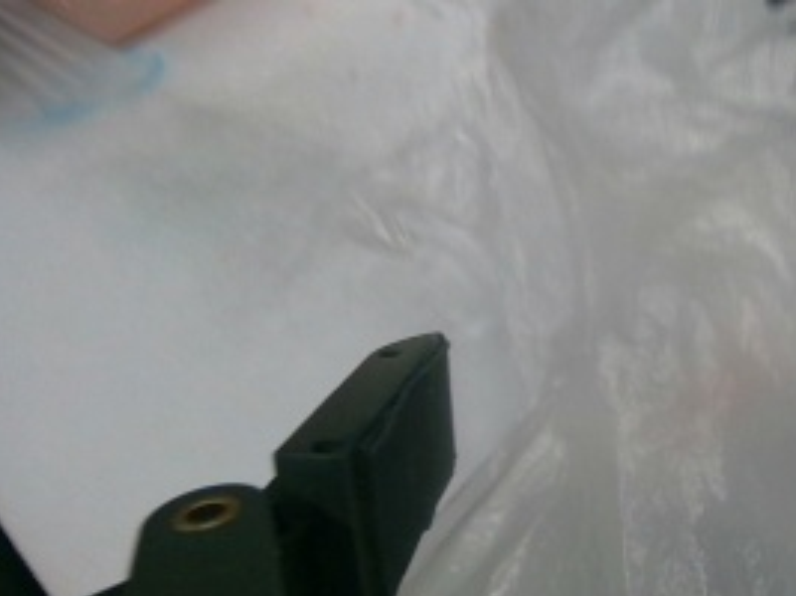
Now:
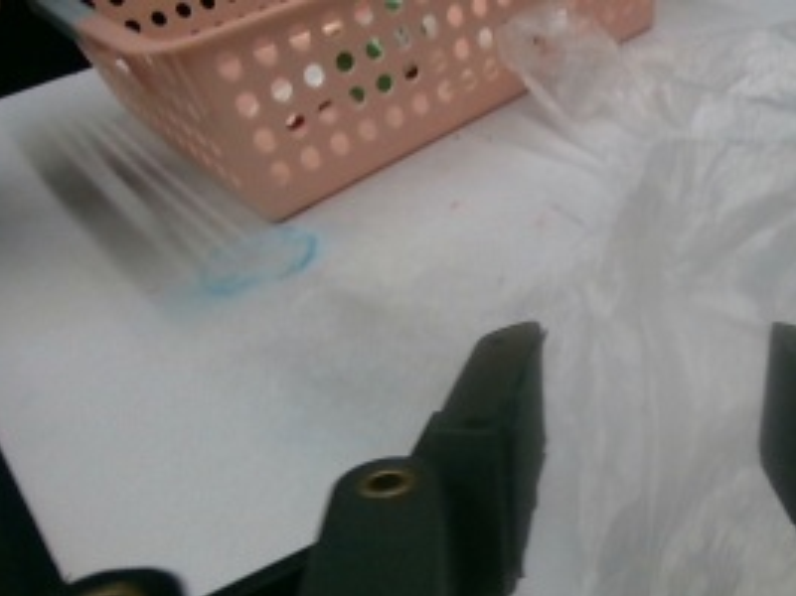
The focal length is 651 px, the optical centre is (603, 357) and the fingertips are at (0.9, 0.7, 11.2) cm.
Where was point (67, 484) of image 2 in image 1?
out of view
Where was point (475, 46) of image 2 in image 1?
out of view
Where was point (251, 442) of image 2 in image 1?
[94, 246]
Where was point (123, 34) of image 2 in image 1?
out of view
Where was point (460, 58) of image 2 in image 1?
out of view
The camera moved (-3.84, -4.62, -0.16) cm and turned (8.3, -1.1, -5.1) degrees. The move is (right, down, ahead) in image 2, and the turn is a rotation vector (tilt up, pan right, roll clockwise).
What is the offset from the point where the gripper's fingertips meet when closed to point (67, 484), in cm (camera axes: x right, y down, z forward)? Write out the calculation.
Match in image 1: out of view, so can't triangulate
Depth by eye ≈ 20.3 cm
Right of the camera ≈ -16.9 cm
Down from the camera ≈ 4.0 cm
From the fingertips = (right, down, depth) - fingertips = (-16.9, 4.0, 20.3) - (0.9, 0.7, 11.2) = (-17.8, 3.3, 9.1) cm
Between the fingers? no
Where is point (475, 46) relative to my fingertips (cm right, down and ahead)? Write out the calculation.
Match in image 1: out of view, so can't triangulate
Depth by eye ≈ 31.6 cm
Right of the camera = (x - centre x) × depth / focal length = (475 - 603) × 31.6 / 651 = -6.2 cm
Down from the camera = (y - centre y) × depth / focal length = (46 - 357) × 31.6 / 651 = -15.1 cm
From the fingertips = (right, down, depth) - fingertips = (-6.2, -15.1, 31.6) - (0.9, 0.7, 11.2) = (-7.1, -15.8, 20.4) cm
Between the fingers? no
